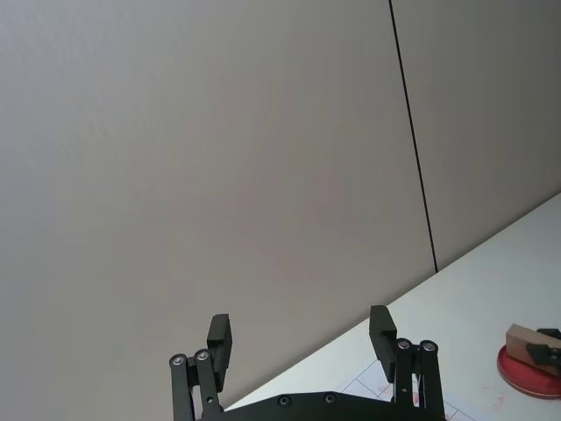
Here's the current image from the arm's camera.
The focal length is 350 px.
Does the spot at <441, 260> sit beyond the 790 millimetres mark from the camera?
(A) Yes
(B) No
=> B
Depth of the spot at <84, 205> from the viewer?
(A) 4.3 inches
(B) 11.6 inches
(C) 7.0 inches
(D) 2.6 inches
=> B
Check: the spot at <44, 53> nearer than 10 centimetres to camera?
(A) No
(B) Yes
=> A
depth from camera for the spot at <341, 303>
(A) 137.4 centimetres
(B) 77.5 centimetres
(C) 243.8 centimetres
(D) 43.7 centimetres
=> D
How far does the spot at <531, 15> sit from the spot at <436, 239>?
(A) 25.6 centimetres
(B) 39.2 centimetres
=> B
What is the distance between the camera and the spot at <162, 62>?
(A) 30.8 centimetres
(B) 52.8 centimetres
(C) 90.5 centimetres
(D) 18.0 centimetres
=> A
